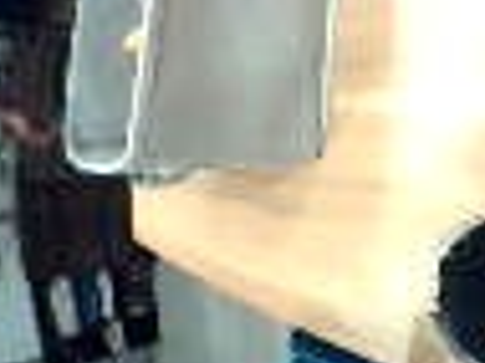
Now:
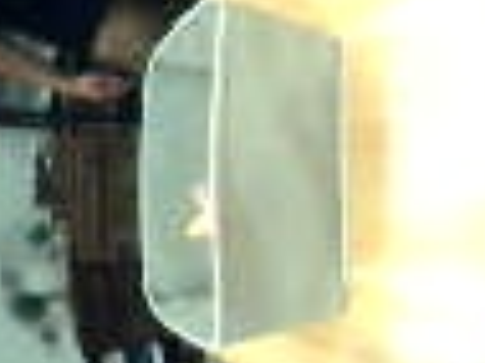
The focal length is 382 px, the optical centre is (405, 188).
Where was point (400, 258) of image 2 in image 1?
[400, 74]
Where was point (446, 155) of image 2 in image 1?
out of view
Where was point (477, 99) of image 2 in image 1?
out of view
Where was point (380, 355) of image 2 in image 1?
[359, 214]
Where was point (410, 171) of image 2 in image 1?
out of view
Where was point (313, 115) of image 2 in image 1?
out of view
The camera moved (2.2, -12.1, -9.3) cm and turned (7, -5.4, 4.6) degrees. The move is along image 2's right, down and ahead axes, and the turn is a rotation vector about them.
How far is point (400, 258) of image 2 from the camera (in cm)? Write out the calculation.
In image 1: (400, 74)
Lens distortion: small
Without the rotation = (400, 74) rotated by (-7, 5.4, -4.6) degrees = (429, 122)
Parallax in y = 122 - 258 = -136 px
Pixels from centre = 122 - 188 = -66 px
Depth = (focal length × move down - pixels from centre × move ahead) / parallax = (382 × (-12.1) - (-66) × (-9.3)) / (-136) = (-4622.2 - 613.8) / (-136) = -5236 / (-136) = 38.5 cm
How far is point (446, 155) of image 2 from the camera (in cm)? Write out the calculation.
In image 1: out of view, so can't triangulate
Estimated depth ≈ 34.8 cm
